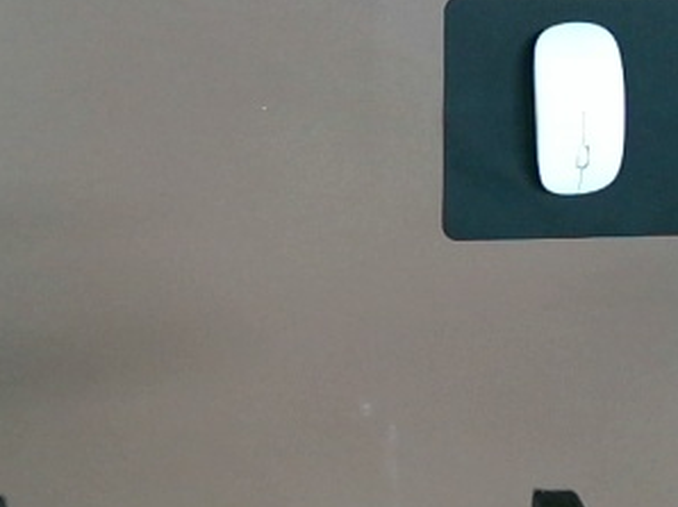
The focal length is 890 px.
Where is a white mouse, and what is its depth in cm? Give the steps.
Position in the image: (579, 57)
Edges: (580, 23), (580, 194)
Apparent span = 194 − 23 = 171 px
Actual span ≈ 11.2 cm
Depth = focal length × actual span ÷ apparent span = 890 × 11.2 ÷ 171 = 58.3 cm
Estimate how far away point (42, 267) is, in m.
0.58
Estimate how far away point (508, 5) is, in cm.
57.4
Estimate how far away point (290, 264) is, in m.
0.59
